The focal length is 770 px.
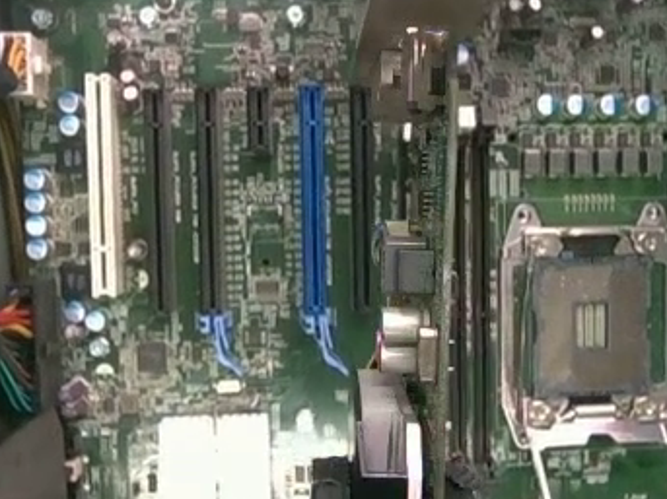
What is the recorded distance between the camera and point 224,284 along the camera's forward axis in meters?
0.309

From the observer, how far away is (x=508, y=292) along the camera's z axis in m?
0.315

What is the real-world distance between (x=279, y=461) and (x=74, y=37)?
18.9 cm

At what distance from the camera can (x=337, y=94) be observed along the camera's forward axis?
308 mm

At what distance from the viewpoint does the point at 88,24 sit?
304 mm

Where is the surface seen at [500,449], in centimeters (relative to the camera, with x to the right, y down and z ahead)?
(7.0, 8.4, 31.8)

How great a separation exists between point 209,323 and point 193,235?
1.44 inches

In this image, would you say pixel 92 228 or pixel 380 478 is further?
pixel 92 228

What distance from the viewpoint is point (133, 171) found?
30.7cm

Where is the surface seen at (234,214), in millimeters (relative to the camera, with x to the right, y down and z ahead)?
(-40, -14, 310)

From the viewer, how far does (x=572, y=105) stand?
305 mm

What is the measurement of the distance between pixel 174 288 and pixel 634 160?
0.636 feet

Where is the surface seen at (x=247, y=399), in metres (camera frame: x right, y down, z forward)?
(-0.035, 0.061, 0.313)

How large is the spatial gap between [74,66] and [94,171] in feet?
0.145

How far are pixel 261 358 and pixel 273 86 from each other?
4.34 inches

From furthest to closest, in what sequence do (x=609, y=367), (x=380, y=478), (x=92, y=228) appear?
(x=609, y=367) > (x=92, y=228) > (x=380, y=478)

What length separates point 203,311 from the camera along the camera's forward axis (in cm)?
30.5

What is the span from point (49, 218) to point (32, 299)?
0.036 m

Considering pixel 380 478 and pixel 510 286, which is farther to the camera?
pixel 510 286

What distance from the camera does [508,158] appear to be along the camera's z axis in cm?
31.3

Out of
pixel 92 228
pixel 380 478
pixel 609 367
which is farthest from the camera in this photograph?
pixel 609 367

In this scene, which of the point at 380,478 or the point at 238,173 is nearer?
the point at 380,478

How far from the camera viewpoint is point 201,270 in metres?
0.306
